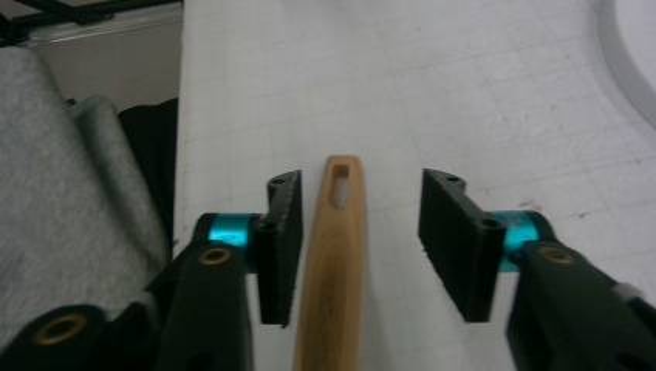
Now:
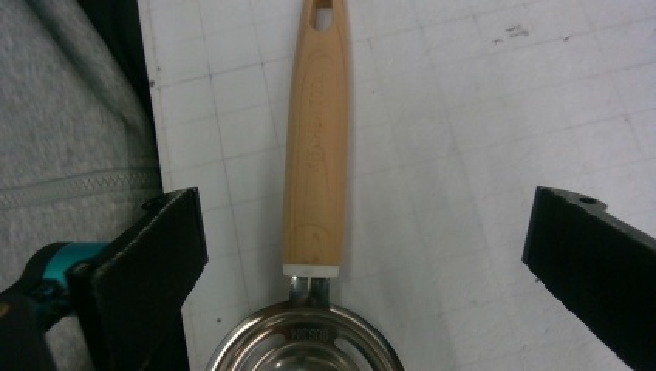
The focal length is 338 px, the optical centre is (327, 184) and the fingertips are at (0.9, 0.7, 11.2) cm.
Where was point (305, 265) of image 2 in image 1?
out of view
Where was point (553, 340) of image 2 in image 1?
out of view
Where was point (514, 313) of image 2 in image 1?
out of view
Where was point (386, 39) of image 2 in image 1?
[400, 209]
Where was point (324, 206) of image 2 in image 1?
out of view
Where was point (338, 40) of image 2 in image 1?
[353, 216]
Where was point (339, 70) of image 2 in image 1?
[353, 248]
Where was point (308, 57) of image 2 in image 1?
[323, 238]
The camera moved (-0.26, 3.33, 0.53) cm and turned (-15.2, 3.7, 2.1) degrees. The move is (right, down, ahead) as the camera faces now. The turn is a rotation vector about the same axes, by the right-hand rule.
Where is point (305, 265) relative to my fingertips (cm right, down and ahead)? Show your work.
In image 1: out of view, so can't triangulate
Estimated depth ≈ 11.9 cm
Right of the camera = (x - centre x) * depth / focal length = (305 - 327) * 11.9 / 338 = -0.8 cm
Down from the camera = (y - centre y) * depth / focal length = (265 - 184) * 11.9 / 338 = 2.9 cm
From the fingertips = (right, down, depth) - fingertips = (-0.8, 2.9, 11.9) - (0.9, 0.7, 11.2) = (-1.7, 2.2, 0.7) cm
Would closing now pinch that exact spot? no
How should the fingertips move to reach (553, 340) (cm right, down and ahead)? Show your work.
In image 1: out of view, so can't triangulate
Estimated depth ≈ 12.5 cm
Right of the camera = (x - centre x) * depth / focal length = (553 - 327) * 12.5 / 338 = 8.4 cm
Down from the camera = (y - centre y) * depth / focal length = (340 - 184) * 12.5 / 338 = 5.8 cm
From the fingertips = (right, down, depth) - fingertips = (8.4, 5.8, 12.5) - (0.9, 0.7, 11.2) = (7.5, 5.1, 1.3) cm
Would closing now pinch that exact spot? no
